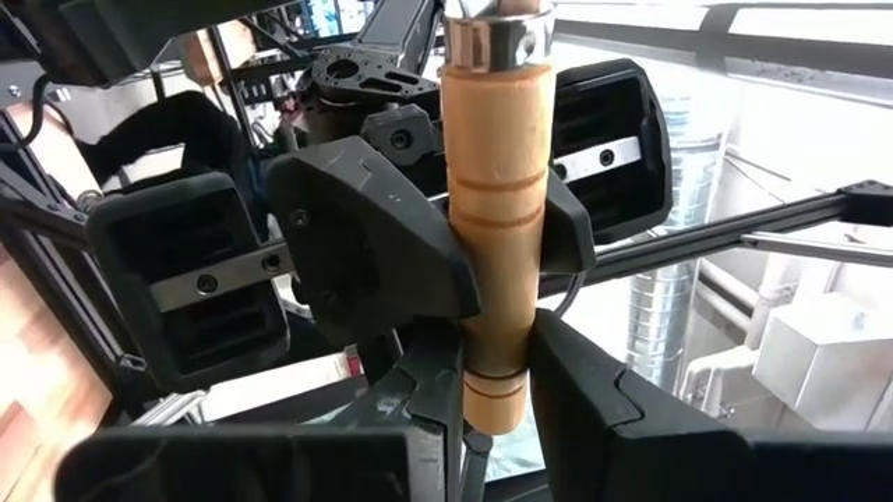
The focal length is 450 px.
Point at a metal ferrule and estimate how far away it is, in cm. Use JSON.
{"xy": [497, 42], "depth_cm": 7.3}
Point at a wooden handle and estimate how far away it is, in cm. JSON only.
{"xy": [497, 103], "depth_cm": 7.5}
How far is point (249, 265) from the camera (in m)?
0.15
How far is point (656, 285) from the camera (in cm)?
263.7
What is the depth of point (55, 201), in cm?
45.3
